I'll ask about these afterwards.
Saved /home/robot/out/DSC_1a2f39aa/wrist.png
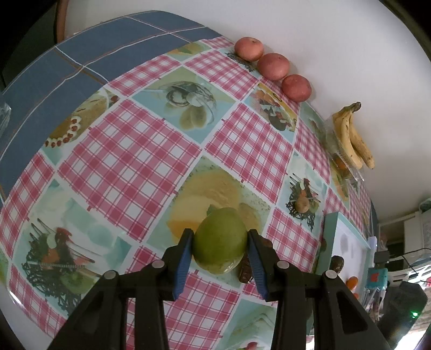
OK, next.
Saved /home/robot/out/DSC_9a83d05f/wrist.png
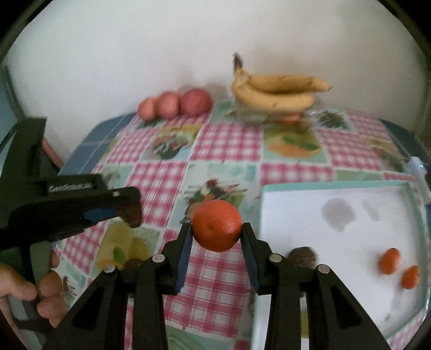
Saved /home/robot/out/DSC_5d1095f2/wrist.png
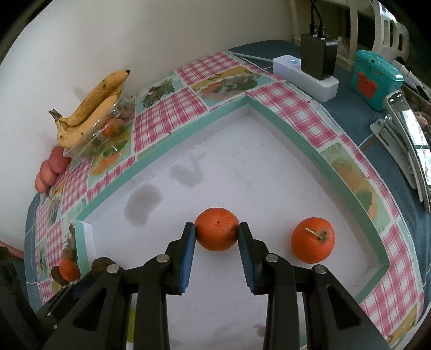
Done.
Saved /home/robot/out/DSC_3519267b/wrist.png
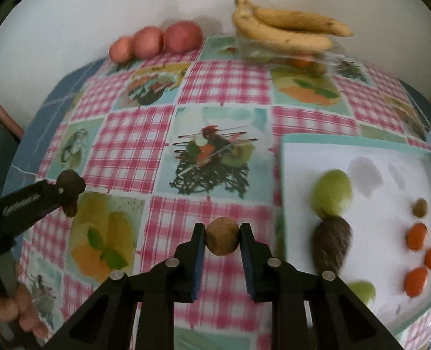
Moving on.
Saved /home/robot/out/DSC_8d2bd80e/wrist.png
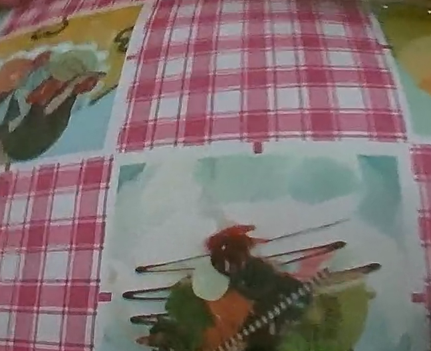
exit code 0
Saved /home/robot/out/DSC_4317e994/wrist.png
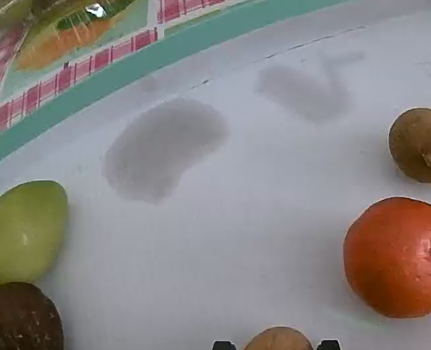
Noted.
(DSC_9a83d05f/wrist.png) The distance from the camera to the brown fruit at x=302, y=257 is 13.7 centimeters.
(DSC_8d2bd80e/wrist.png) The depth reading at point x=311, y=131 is 16.6 centimeters.
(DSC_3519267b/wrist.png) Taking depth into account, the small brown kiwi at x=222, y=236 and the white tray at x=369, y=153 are 20.6 centimeters apart.
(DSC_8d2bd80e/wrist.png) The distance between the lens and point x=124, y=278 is 15.2 centimeters.
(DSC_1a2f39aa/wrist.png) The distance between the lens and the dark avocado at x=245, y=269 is 16.1 centimeters.
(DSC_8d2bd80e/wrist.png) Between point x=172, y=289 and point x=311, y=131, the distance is 8.5 centimeters.
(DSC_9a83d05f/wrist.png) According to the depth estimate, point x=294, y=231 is 18.3 centimeters from the camera.
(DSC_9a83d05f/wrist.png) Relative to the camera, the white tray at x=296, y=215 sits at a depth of 19.4 centimeters.
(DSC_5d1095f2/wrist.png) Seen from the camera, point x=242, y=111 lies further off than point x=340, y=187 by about 7.3 centimeters.
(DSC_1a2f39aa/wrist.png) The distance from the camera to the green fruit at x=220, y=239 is 10.6 centimeters.
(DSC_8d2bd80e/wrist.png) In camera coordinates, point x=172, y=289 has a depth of 14.7 centimeters.
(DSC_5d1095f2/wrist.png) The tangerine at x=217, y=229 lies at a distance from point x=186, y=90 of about 27.5 centimeters.
